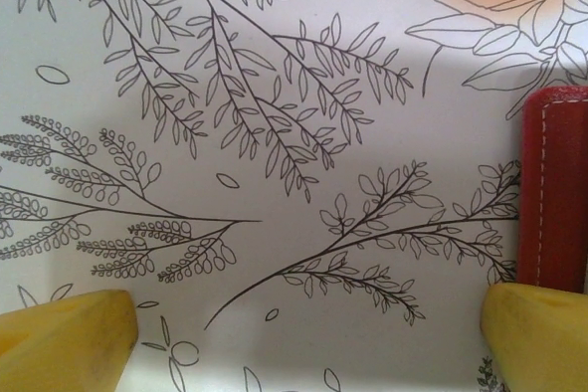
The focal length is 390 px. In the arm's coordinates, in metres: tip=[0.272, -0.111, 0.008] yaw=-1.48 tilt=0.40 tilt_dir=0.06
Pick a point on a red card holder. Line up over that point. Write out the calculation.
Red card holder: pixel (562, 116)
Going straight down, the gripper lands at: (324, 299)
Gap right in the picture ≈ 0.052 m
Gap up in the picture ≈ 0.043 m
Picture right, in the arm's axes = (cos(yaw), sin(yaw)) = (cos(-1.48), sin(-1.48)) = (0.091, -0.996)
Picture up, in the arm's axes = (-sin(yaw), cos(yaw)) = (0.996, 0.091)
Move = gap right * picture right + gap up * picture up = 0.052 * (0.091, -0.996) + 0.043 * (0.996, 0.091) = (0.048, -0.048) m
New position = tip + move = (0.272, -0.111) + (0.048, -0.048) = (0.320, -0.159) m
Distance to move = sqrt(0.048^2 + (-0.048)^2) = 0.068 m
Lined up before the move (within 0.02 m)? 0.068 >= 0.02, so no
